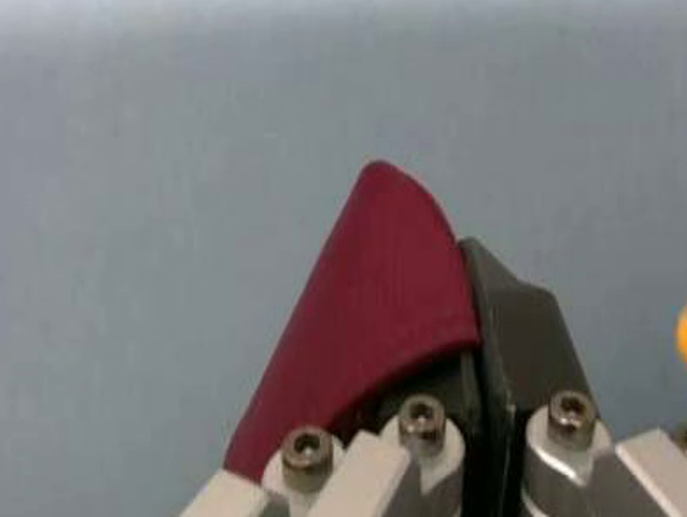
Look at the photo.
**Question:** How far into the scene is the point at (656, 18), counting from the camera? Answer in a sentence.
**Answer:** In this image, the depth of the point at (656, 18) is roughly 49.4cm.

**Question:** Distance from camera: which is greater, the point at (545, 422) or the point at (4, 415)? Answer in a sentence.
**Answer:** For the point at (545, 422) versus the point at (4, 415), the deeper object is the point at (4, 415).

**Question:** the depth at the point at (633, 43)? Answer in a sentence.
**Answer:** The point at (633, 43) has a depth from the camera of 49.4cm.

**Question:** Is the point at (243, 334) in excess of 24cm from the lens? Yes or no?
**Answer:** Yes.

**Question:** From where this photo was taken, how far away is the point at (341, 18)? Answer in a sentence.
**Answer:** In this image, the depth of the point at (341, 18) is roughly 45.0cm.

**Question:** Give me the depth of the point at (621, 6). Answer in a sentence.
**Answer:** The estimated depth of the point at (621, 6) from the camera is 48.8cm.

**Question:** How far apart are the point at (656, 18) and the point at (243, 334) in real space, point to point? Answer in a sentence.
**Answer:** A straight line from the point at (656, 18) to the point at (243, 334) would be 42.3cm long.

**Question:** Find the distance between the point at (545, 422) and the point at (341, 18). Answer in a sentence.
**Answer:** A straight line from the point at (545, 422) to the point at (341, 18) would be 39.4cm long.

